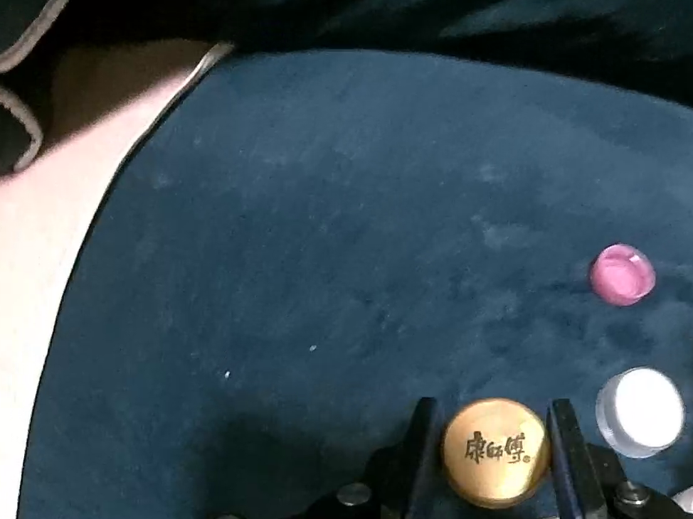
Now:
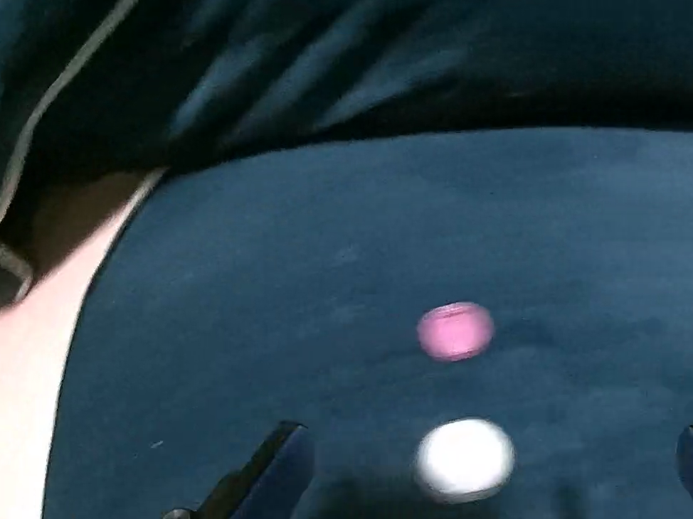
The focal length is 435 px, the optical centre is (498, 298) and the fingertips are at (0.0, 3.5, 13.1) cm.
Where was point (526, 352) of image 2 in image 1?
[681, 308]
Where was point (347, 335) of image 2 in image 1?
[499, 261]
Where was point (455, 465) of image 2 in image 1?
[639, 417]
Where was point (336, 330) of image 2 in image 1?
[485, 252]
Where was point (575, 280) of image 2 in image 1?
out of view
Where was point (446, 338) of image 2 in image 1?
[613, 280]
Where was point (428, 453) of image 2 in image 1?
[612, 400]
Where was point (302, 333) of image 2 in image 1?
[444, 250]
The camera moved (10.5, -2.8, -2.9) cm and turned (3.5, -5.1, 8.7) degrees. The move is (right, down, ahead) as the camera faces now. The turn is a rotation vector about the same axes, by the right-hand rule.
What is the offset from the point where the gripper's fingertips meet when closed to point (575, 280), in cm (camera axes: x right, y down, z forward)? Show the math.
Same point in image 1: out of view, so can't triangulate
Depth by eye ≈ 27.8 cm
Right of the camera = (x - centre x) · depth / focal length = (575 - 498) · 27.8 / 435 = 4.9 cm
Down from the camera = (y - centre y) · depth / focal length = (280 - 298) · 27.8 / 435 = -1.2 cm
Offset = (right, down, depth) - fingertips = (4.9, -1.2, 27.8) - (0.0, 3.5, 13.1) = (4.9, -4.7, 14.7) cm
If I closed now, would that point be between the fingertips? no
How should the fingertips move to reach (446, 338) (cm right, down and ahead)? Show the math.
Same point in image 1: (613, 280)
Lens distortion: small
Without the rotation = (613, 280) rotated by (-3.5, 5.1, -8.7) degrees = (653, 286)
Shift in x = 653 - 446 = 207 px
Pixels from centre = 653 - 498 = 155 px
Depth = (focal length · move right - pixels from centre · move ahead) / shift = (435 · 10.5 - 155 · (-2.9)) / 207 = (4567.5 - (-449.5)) / 207 = 5017 / 207 = 24.2 cm
Right of the camera = (x - centre x) · depth / focal length = (446 - 498) · 24.2 / 435 = -2.9 cm
Down from the camera = (y - centre y) · depth / focal length = (338 - 298) · 24.2 / 435 = 2.2 cm
Offset = (right, down, depth) - fingertips = (-2.9, 2.2, 24.2) - (0.0, 3.5, 13.1) = (-2.9, -1.3, 11.1) cm
If I closed now, would that point be between the fingertips? no
